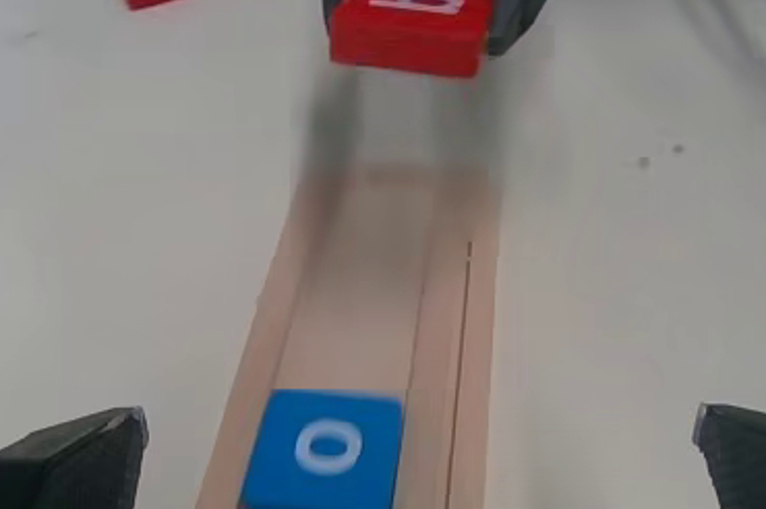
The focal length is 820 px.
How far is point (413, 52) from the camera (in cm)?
18.2
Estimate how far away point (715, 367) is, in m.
0.20
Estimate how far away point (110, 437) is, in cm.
9.1
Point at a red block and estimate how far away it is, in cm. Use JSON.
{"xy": [413, 25], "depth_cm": 17.8}
